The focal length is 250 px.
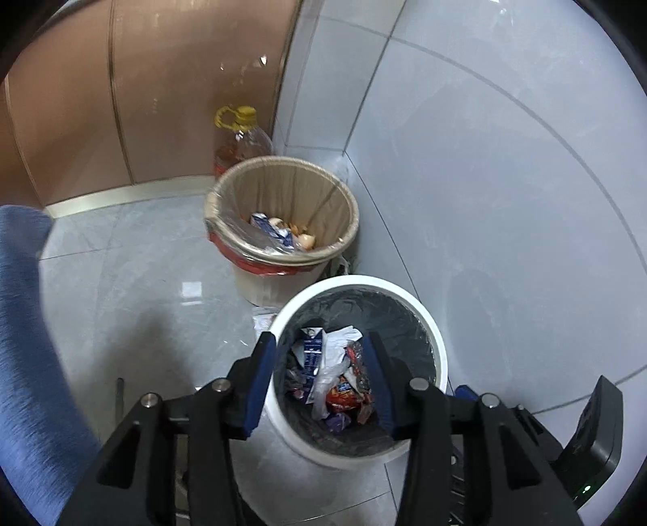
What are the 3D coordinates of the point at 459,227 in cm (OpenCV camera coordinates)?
(17.5, -5.6, 27.1)

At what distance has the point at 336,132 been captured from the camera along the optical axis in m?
0.485

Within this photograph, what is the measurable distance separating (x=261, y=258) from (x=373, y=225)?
231mm

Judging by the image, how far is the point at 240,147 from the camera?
522 millimetres

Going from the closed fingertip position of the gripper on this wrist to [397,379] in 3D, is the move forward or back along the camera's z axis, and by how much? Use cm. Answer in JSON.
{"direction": "back", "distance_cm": 4.7}

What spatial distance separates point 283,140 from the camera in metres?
0.512

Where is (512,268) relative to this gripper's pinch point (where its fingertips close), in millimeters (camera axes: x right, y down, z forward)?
(202, -39, 73)

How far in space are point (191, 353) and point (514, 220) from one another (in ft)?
2.067

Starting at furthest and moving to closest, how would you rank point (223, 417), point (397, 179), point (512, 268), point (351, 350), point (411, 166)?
1. point (351, 350)
2. point (397, 179)
3. point (411, 166)
4. point (512, 268)
5. point (223, 417)

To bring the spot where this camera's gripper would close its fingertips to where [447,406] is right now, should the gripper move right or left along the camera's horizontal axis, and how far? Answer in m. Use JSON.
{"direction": "right", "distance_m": 0.041}

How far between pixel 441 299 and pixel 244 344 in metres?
0.433

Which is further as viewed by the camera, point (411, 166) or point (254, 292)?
point (254, 292)

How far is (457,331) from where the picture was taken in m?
0.289

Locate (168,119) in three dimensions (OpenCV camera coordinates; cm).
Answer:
(-39.6, -40.1, 46.8)

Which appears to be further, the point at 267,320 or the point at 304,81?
the point at 267,320

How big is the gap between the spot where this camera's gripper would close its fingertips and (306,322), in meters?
0.266

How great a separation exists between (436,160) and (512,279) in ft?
0.613

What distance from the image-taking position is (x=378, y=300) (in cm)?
34.2

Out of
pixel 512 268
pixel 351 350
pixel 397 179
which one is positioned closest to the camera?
pixel 512 268

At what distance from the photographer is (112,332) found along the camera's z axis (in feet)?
1.490

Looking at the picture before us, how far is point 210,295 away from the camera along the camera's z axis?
58.4 cm

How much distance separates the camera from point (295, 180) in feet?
1.746

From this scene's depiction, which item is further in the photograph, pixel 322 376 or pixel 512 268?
pixel 322 376

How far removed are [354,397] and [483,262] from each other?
284 mm

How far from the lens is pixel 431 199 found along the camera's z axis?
31.2 cm

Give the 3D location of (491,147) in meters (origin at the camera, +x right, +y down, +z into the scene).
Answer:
(0.190, -0.138, 0.199)

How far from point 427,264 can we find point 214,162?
0.631 m
